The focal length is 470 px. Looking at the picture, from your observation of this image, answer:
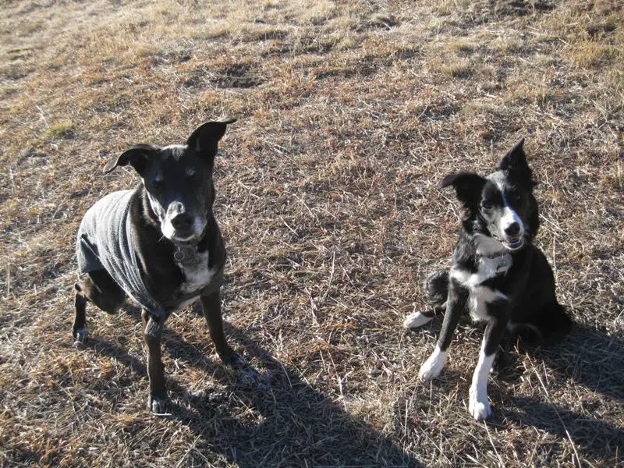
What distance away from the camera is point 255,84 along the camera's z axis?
7.84 m

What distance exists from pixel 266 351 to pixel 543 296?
210 centimetres

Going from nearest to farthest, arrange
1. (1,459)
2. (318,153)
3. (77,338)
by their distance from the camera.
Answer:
(1,459)
(77,338)
(318,153)

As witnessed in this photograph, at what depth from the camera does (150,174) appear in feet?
9.79

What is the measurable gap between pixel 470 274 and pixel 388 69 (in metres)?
5.38

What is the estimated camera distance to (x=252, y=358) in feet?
12.2

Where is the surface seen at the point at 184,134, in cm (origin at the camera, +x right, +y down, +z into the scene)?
(-182, -142, 676)

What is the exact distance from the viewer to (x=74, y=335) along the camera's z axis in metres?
3.95

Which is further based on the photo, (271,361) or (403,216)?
(403,216)

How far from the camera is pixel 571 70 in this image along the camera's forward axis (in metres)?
6.77

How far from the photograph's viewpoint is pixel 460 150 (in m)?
5.70

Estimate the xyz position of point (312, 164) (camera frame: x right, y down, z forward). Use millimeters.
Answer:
(5, -841, 5758)

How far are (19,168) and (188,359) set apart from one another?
467 cm

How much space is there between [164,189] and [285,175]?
2.83 meters

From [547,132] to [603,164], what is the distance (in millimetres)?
792

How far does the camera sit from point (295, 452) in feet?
10.1

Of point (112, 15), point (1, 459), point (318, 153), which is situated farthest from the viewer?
point (112, 15)

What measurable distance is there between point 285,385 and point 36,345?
2.15 metres

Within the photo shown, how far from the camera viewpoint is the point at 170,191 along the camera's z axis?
2881 millimetres

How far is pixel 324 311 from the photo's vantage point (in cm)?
404

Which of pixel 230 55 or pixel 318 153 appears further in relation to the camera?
pixel 230 55

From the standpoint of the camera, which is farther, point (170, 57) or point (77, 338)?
point (170, 57)

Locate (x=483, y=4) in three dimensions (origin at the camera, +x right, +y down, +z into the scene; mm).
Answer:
(3274, -4372, 9000)
